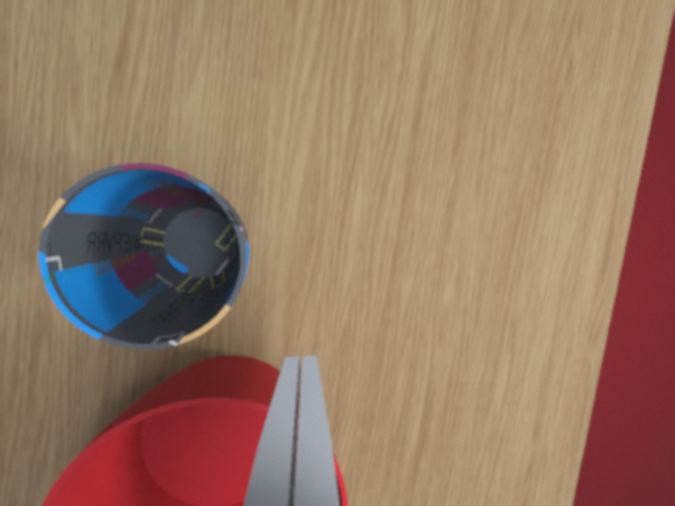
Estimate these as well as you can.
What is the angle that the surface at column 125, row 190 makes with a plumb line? Roughly 3°.
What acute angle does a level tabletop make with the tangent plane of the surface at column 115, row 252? Roughly 84°.
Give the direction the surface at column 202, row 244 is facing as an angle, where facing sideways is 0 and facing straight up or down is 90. Roughly 90°.
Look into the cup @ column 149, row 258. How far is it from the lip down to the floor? Roughly 12.4 centimeters.
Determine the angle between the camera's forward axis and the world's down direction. Roughly 13°.
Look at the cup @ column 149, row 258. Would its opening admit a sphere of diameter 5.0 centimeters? Yep.
